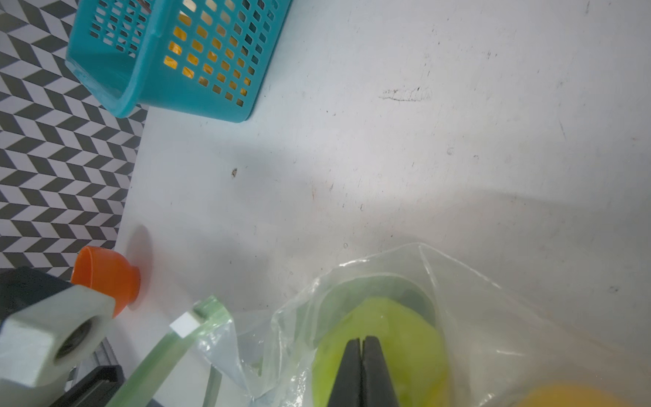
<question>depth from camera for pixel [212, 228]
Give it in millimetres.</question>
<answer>292 mm.</answer>
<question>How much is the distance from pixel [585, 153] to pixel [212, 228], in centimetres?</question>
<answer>31.5 cm.</answer>
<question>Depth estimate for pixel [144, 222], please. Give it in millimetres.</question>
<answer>412 mm.</answer>
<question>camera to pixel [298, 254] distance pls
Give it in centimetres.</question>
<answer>21.0 cm.</answer>
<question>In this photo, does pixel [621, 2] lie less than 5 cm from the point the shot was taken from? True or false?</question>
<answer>False.</answer>
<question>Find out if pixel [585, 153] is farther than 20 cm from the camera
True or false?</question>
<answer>False.</answer>
